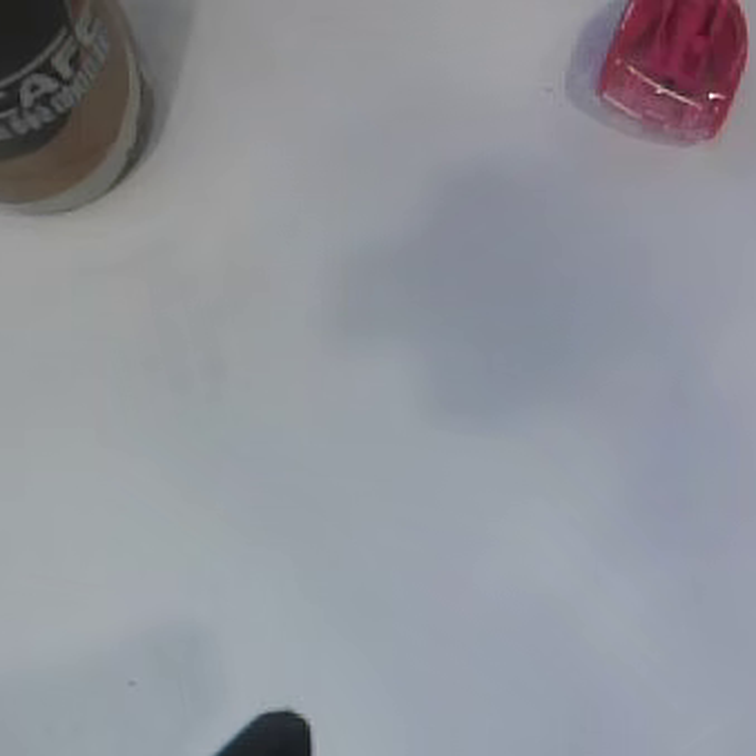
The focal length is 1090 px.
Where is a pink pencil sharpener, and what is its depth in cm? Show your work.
Position in the image: (667, 54)
Edges: (612, 39), (738, 82)
Apparent span = sqrt((738 - 612)^2 + (82 - 39)^2) = 133 px
True span: about 3.6 cm
Distance from the camera = focal length * true span / apparent span = 1090 * 3.6 / 133 = 29.5 cm
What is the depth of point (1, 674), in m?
0.277
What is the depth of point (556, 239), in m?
0.304
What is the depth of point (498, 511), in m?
0.294
